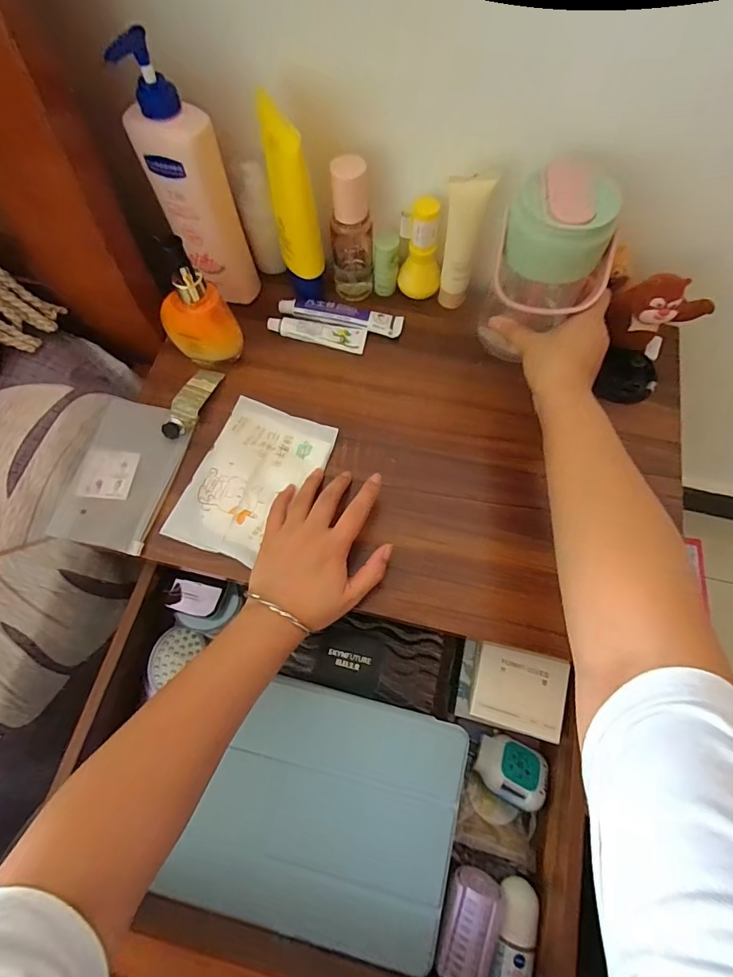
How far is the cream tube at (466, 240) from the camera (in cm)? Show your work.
Endpoints: (478, 176), (441, 306)
Actual size ~ 13.4 cm
Size in pixels = sqrt((478 - 441)**2 + (306 - 176)**2) = 135 px
Focal length ~ 460 px
Depth = focal length * actual size / size in pixels = 460 * 13.4 / 135 = 45.7 cm
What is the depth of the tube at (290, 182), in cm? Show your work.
Endpoints: (263, 90), (302, 299)
Actual size ~ 20.0 cm
Size in pixels = sqrt((302 - 263)**2 + (299 - 90)**2) = 213 px
Depth = focal length * actual size / size in pixels = 460 * 20.0 / 213 = 43.2 cm
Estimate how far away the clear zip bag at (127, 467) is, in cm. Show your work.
Endpoints: (154, 406), (90, 546)
Actual size ~ 14.7 cm
Size in pixels = sqrt((154 - 90)**2 + (546 - 406)**2) = 154 px
Depth = focal length * actual size / size in pixels = 460 * 14.7 / 154 = 43.9 cm
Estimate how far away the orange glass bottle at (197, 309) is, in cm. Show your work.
Endpoints: (163, 245), (240, 356)
Actual size ~ 12.6 cm
Size in pixels = sqrt((240 - 163)**2 + (356 - 245)**2) = 135 px
Depth = focal length * actual size / size in pixels = 460 * 12.6 / 135 = 42.9 cm
